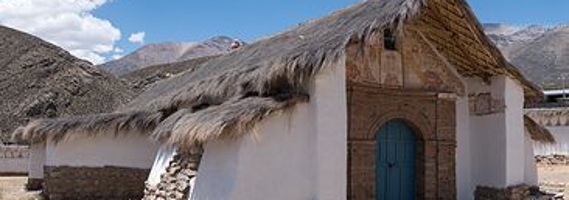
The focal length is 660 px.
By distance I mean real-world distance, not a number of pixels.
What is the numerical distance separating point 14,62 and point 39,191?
109 ft

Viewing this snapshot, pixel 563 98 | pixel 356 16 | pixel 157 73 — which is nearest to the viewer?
pixel 356 16

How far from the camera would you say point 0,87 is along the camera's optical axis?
45.7 metres

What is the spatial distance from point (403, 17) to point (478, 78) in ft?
10.1

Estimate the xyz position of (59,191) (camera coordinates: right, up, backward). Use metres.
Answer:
(-5.33, -2.18, -15.67)

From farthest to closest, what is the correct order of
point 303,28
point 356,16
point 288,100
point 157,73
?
point 157,73 → point 303,28 → point 356,16 → point 288,100

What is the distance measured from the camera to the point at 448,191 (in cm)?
1146

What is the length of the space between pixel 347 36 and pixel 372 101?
1.52 metres

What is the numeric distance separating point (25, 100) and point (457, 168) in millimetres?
38717

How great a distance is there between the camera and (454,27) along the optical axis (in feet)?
36.1

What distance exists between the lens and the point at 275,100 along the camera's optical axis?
9.25 meters

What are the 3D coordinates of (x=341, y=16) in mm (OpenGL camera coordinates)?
(1022, 1509, -11935)

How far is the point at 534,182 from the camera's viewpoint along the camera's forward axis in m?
12.4

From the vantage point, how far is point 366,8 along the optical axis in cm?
1121

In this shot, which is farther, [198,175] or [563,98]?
[563,98]

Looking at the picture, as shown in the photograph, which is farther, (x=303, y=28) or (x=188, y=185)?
(x=303, y=28)

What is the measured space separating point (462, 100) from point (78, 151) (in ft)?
30.1

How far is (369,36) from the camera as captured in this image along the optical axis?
950cm

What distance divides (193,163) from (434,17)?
467cm

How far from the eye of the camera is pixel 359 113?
10.3 metres

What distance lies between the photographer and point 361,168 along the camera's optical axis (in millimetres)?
10230

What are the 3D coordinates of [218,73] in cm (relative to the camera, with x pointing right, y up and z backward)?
(-129, 52, -1295)
